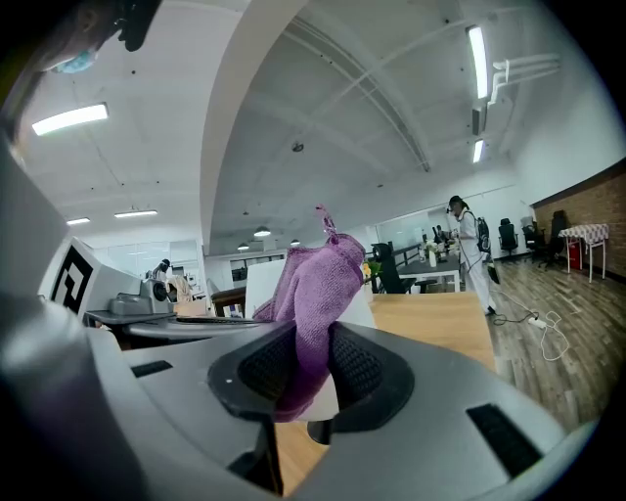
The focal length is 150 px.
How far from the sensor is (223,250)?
6583 millimetres

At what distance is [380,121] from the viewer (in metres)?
2.339

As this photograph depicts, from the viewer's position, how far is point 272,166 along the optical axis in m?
3.483

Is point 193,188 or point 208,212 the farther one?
point 193,188

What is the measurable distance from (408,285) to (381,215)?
4.094 metres

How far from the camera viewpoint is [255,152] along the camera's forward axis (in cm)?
283.2

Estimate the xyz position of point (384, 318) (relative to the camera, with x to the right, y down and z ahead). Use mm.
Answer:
(389, 364, 692)

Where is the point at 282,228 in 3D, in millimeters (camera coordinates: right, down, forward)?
(-1485, -1084, 7346)

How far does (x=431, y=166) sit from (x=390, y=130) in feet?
9.057

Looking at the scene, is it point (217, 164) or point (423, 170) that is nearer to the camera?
point (217, 164)

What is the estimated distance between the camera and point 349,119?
7.588 feet

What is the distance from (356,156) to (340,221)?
3.864 meters

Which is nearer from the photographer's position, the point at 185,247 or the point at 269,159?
the point at 269,159

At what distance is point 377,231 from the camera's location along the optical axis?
21.754 ft

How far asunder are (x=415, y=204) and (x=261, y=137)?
5.472 meters

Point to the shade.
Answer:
[259,284]

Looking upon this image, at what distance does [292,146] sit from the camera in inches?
83.00

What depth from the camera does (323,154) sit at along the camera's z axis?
335.1 cm
